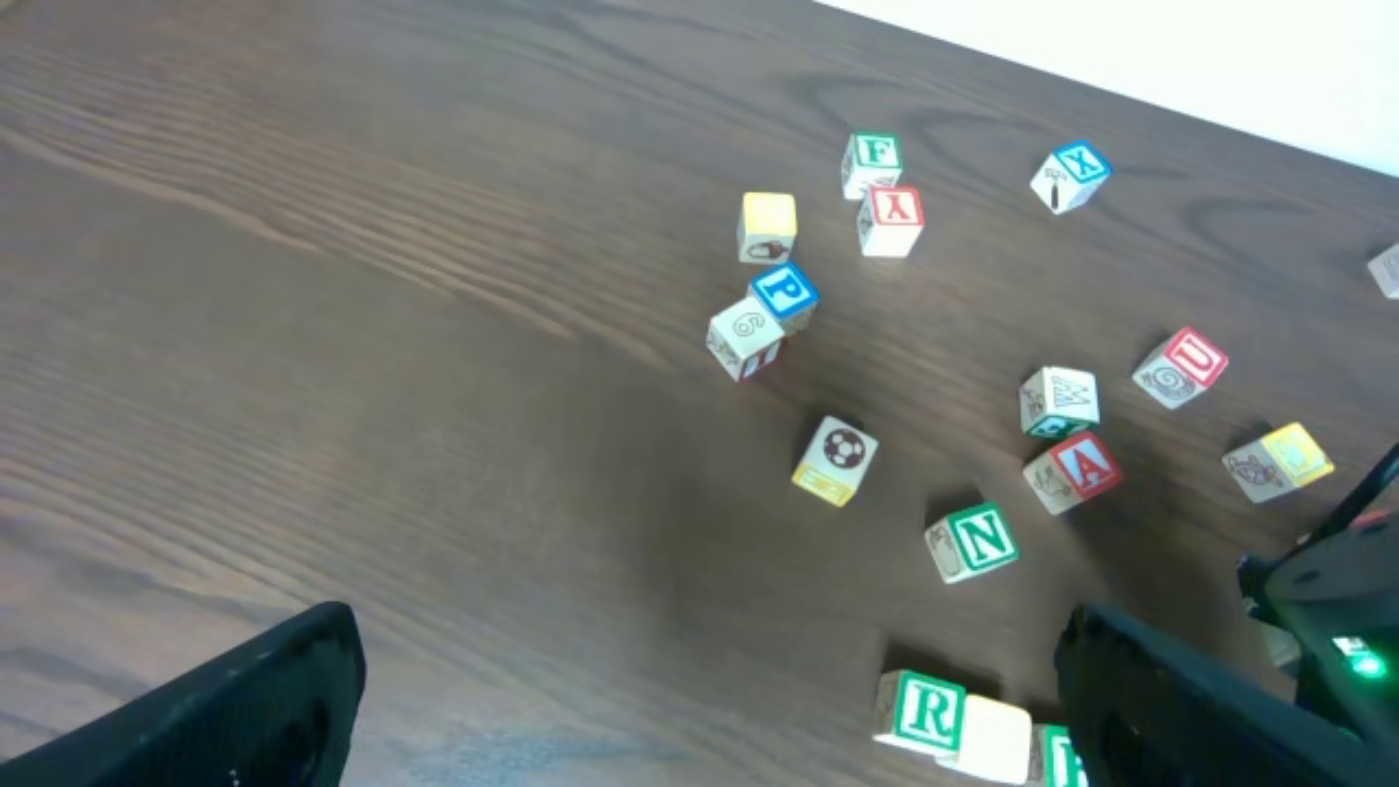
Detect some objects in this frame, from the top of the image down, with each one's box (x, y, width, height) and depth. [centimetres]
1. wooden letter block: [842, 131, 61, 70], 44.4 cm
2. wooden letter block: [1030, 142, 83, 72], 45.6 cm
3. wooden letter block: [857, 186, 68, 72], 42.4 cm
4. wooden letter block: [737, 192, 61, 73], 41.7 cm
5. wooden letter block: [748, 262, 72, 72], 39.3 cm
6. wooden letter block: [706, 297, 79, 83], 38.0 cm
7. wooden letter block: [1132, 326, 96, 83], 39.9 cm
8. wooden letter block: [1019, 367, 81, 72], 38.0 cm
9. wooden letter block: [793, 418, 86, 89], 35.4 cm
10. wooden letter block: [1222, 424, 111, 79], 37.7 cm
11. wooden letter block: [1023, 433, 98, 81], 36.4 cm
12. wooden letter block: [925, 503, 94, 81], 34.2 cm
13. wooden letter block: [874, 671, 92, 85], 30.7 cm
14. wooden letter block: [938, 695, 96, 90], 30.5 cm

